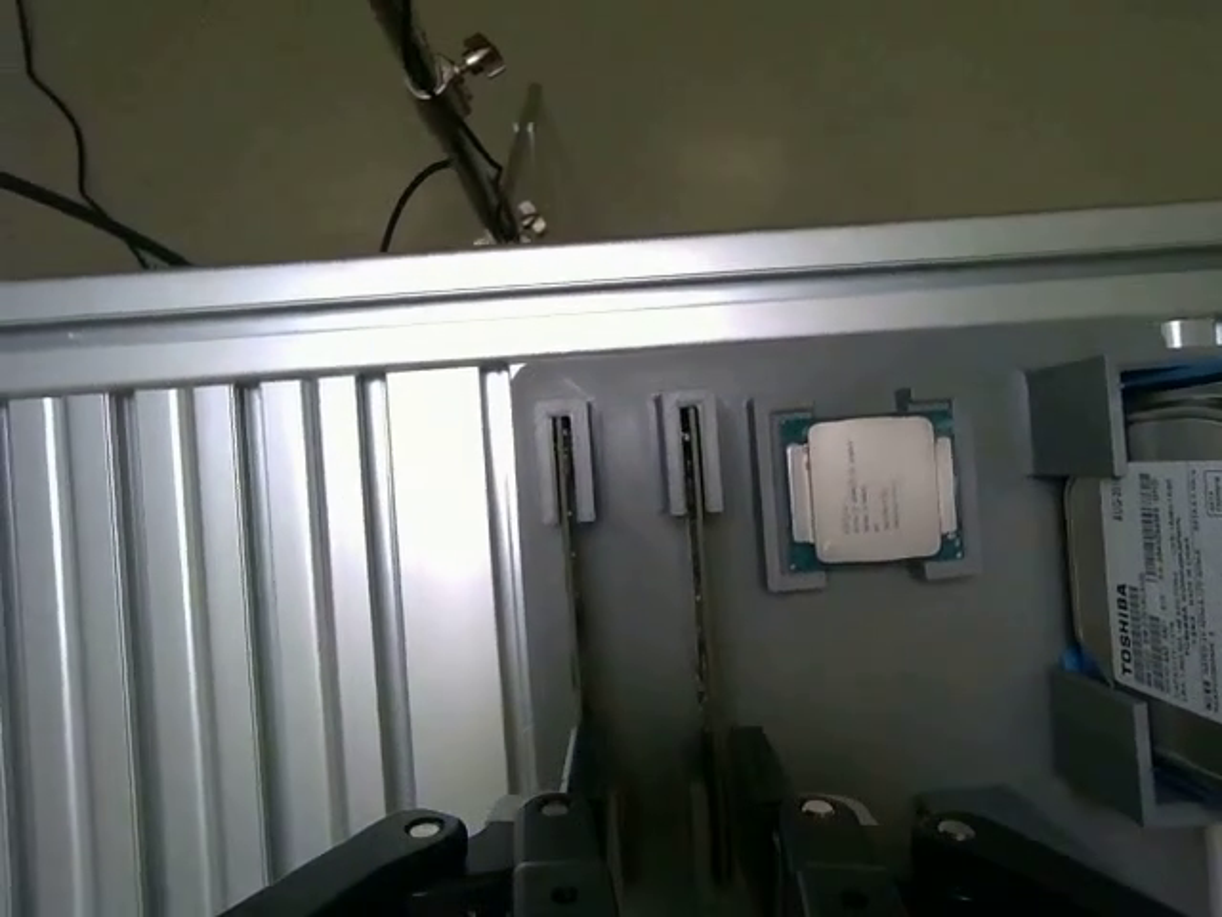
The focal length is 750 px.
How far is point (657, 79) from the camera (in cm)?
112.0
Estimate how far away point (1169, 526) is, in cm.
18.5
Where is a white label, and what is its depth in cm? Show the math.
Location: (1165, 507)
Endpoints: (1161, 463), (1161, 698)
Size in the image = 698 - 463 = 235 px
Actual size: about 6.1 cm
Depth = focal length * actual size / size in the image = 750 * 6.1 / 235 = 19.5 cm
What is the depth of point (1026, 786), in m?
0.233
